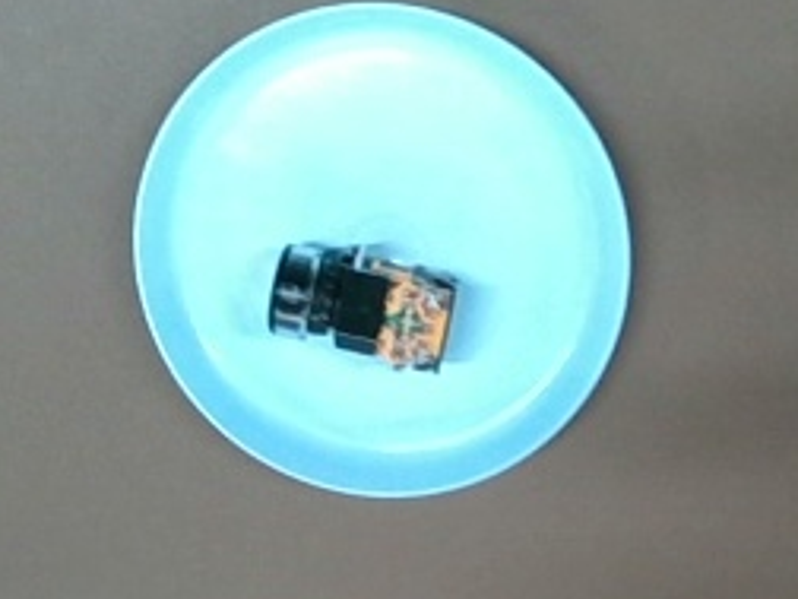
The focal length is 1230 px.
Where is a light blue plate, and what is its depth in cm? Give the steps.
Position in the image: (400, 131)
Endpoints: (134, 250), (628, 250)
Span in pixels = 628 − 134 = 494 px
Physical span ≈ 18.6 cm
Distance from the camera = focal length × physical span ÷ span in pixels = 1230 × 18.6 ÷ 494 = 46.3 cm
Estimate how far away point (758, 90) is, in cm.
46.0
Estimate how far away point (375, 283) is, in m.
0.45
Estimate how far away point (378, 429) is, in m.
0.50
